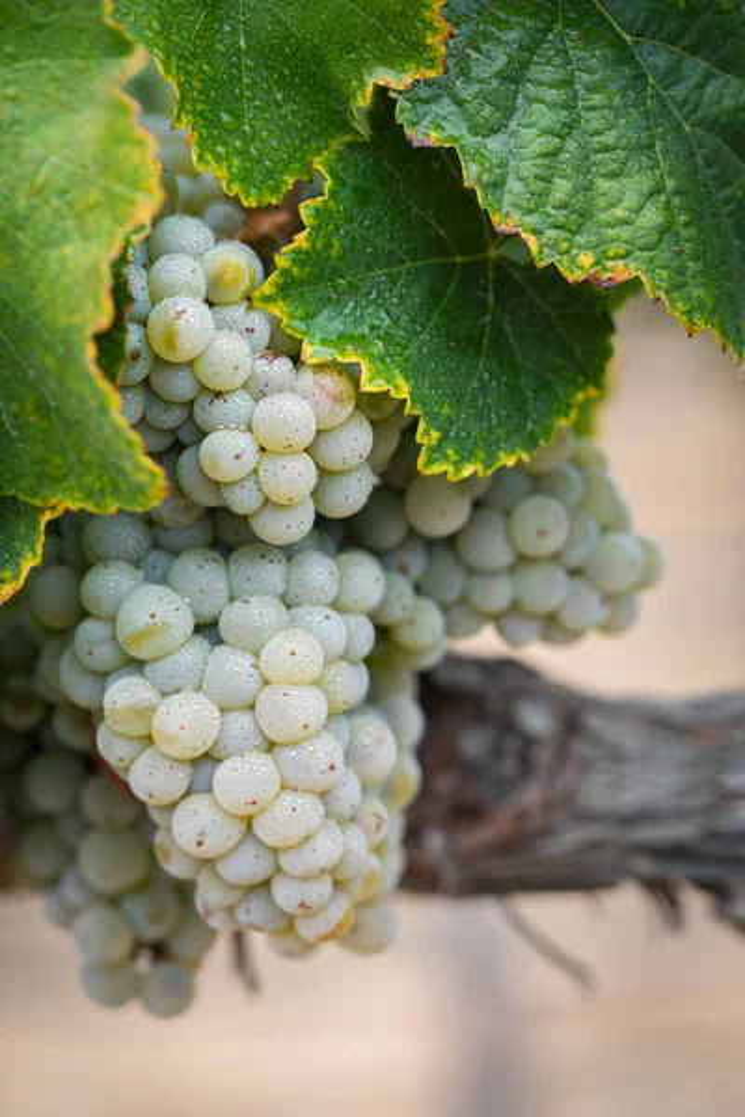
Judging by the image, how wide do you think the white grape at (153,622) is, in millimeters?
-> 14mm
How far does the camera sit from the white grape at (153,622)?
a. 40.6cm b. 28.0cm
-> a
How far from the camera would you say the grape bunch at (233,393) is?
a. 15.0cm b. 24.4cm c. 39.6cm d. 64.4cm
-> c
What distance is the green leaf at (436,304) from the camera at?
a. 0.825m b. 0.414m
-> b
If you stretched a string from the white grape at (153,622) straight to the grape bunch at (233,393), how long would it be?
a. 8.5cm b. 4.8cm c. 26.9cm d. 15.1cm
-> b
